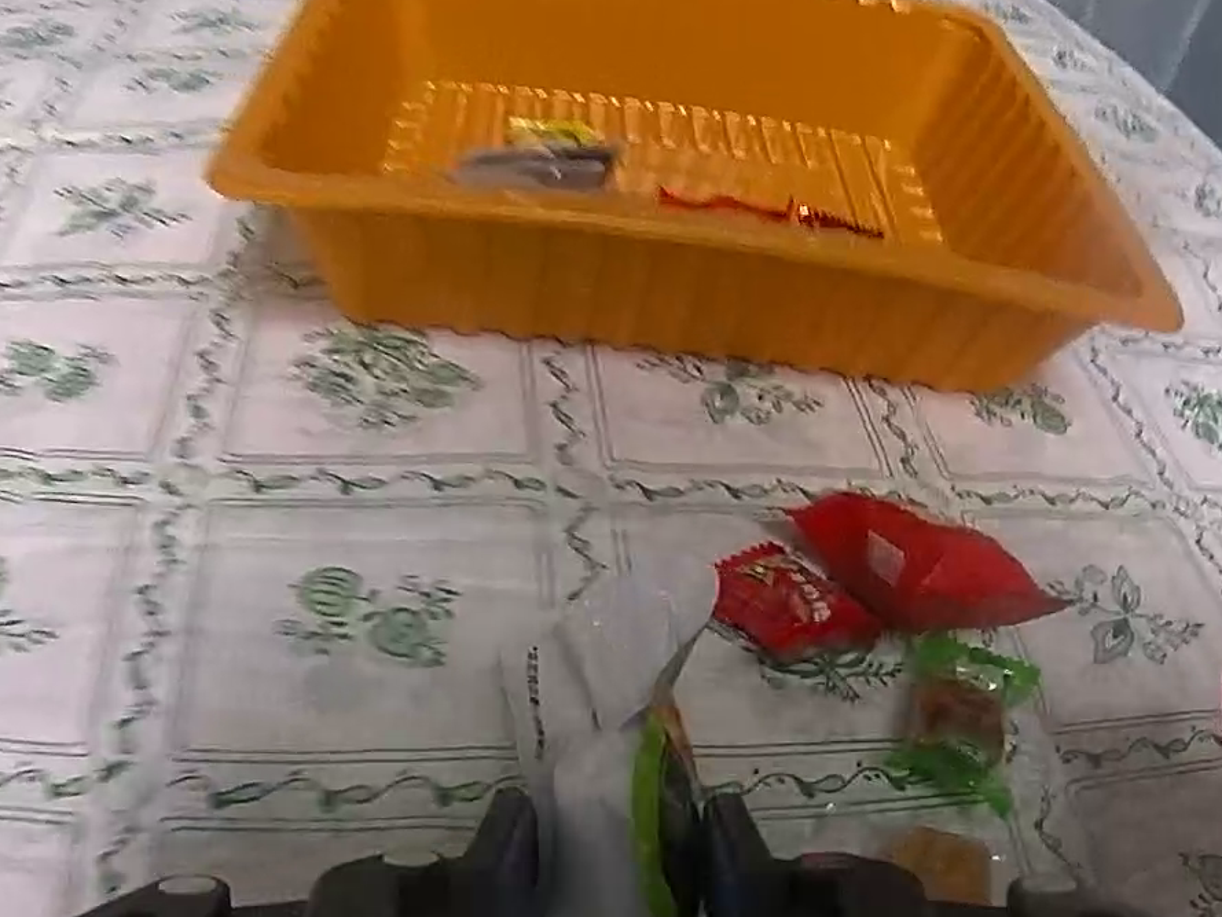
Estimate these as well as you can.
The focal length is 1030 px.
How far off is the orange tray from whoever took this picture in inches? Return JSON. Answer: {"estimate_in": 15.8}
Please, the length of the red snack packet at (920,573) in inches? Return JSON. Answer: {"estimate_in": 2.4}
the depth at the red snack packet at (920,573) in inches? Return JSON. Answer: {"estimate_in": 8.7}
